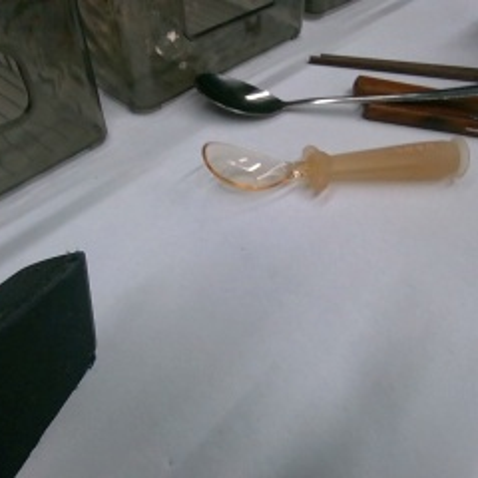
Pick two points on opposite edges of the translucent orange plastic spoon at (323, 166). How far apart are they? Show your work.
True span: about 13.0 cm
Opposite edges: (208, 168), (467, 164)
Span in the image = sqrt((467 - 208)^2 + (168 - 164)^2) = 259 px
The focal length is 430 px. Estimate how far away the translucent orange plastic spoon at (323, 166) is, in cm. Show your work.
Distance from the camera = focal length * true span / span in the image = 430 * 13.0 / 259 = 21.6 cm
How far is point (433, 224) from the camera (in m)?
0.201
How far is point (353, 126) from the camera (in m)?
0.246
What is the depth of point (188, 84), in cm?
25.0
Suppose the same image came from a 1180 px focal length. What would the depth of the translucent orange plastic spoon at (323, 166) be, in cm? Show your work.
Distance from the camera = focal length * true span / span in the image = 1180 * 13.0 / 259 = 59.2 cm
